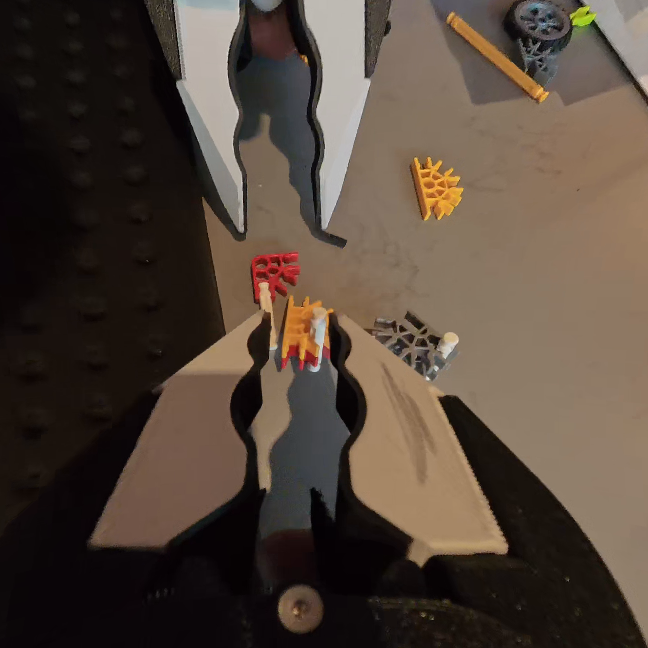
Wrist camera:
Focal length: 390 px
**Question:** Work out how far the spot at (568, 560) is from the spot at (387, 209). Answer in inches.
**Answer:** 7.5 inches

**Question:** Distance of the spot at (311, 256) from the lens, in inches?
**Answer:** 8.1 inches

**Question:** Check whether the distance from the camera to the spot at (511, 565) exceeds 5 inches. Yes or no?
**Answer:** No

